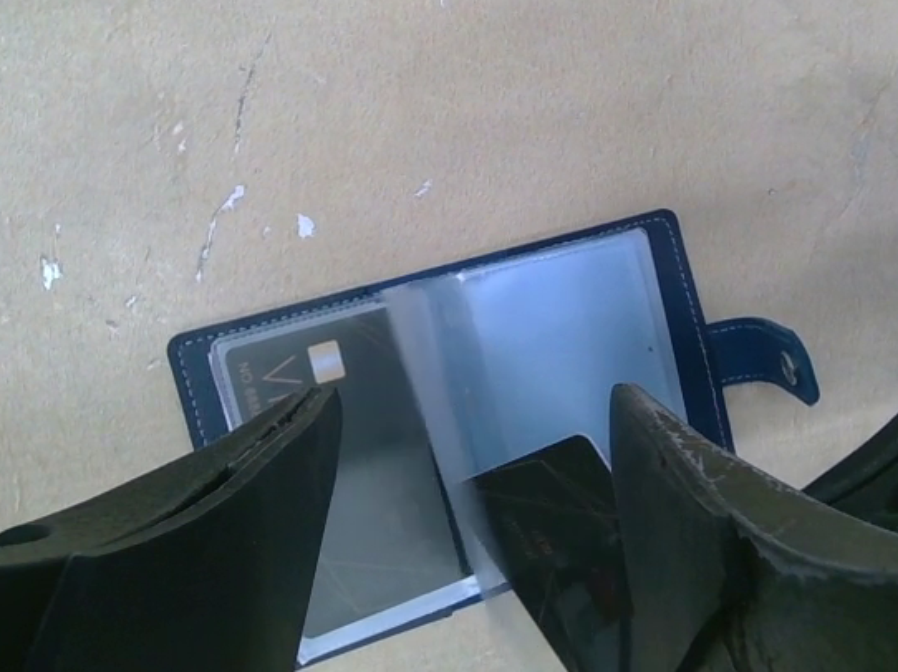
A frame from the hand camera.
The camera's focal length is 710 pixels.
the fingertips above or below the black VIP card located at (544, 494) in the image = above
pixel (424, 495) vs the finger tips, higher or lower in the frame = lower
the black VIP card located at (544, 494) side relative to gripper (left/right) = right
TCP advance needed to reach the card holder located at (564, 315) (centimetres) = 5.6
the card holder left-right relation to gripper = right
